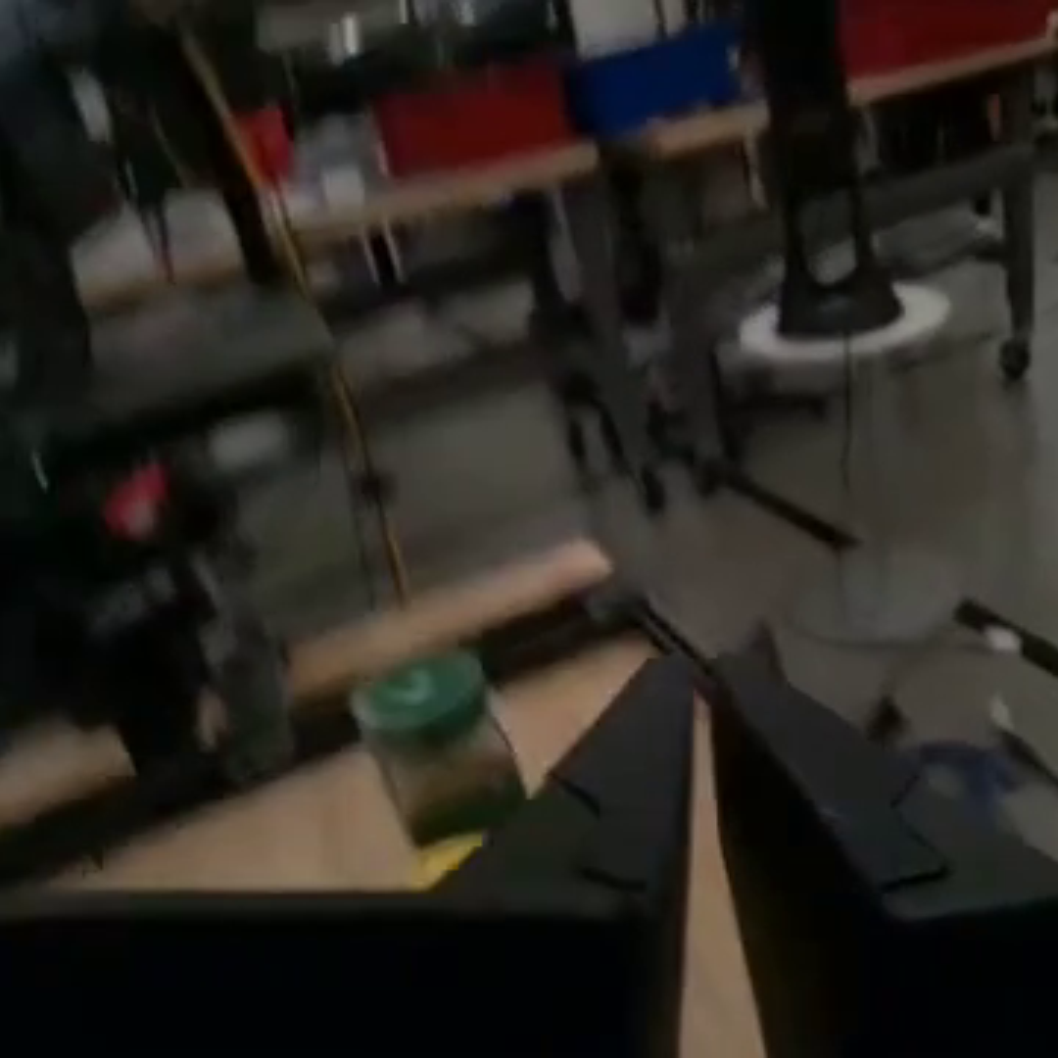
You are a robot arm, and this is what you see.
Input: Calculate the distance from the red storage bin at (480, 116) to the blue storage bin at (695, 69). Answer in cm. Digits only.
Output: 58.2
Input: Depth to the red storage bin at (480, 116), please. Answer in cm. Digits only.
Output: 244.2
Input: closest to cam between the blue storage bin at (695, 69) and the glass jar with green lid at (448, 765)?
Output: glass jar with green lid
